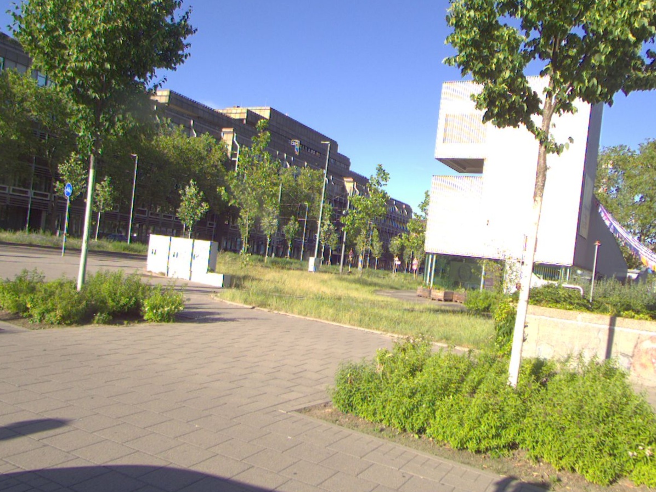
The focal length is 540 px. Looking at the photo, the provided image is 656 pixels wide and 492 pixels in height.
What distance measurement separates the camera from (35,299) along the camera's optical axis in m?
8.04

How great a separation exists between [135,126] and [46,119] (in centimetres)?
5446

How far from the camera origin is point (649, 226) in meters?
63.2

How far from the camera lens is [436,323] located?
1280 centimetres

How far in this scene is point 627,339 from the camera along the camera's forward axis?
7.78 meters

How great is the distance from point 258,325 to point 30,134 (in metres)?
57.6

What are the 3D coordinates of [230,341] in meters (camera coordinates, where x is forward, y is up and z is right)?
(7.75, -1.30, -1.36)

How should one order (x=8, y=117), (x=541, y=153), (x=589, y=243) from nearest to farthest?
(x=541, y=153), (x=589, y=243), (x=8, y=117)

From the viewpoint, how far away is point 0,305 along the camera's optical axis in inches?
348

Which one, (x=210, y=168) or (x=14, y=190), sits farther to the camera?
(x=210, y=168)

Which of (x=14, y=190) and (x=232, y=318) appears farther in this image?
(x=14, y=190)

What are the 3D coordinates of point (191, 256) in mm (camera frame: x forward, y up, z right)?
(19685, -388, -4773)

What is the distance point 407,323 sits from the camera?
11624 mm

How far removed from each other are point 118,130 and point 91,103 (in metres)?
0.54

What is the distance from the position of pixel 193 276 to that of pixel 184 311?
11.0 meters

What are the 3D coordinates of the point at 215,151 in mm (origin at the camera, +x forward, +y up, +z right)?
(80978, 13116, -16001)

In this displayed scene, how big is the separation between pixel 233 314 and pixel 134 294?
2.18 metres

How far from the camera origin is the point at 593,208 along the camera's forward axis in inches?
1359

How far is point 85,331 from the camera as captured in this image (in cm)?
755

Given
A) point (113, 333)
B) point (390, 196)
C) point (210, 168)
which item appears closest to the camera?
point (113, 333)

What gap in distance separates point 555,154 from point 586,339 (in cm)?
416

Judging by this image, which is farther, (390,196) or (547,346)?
(390,196)

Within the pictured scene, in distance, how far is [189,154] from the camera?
242 feet
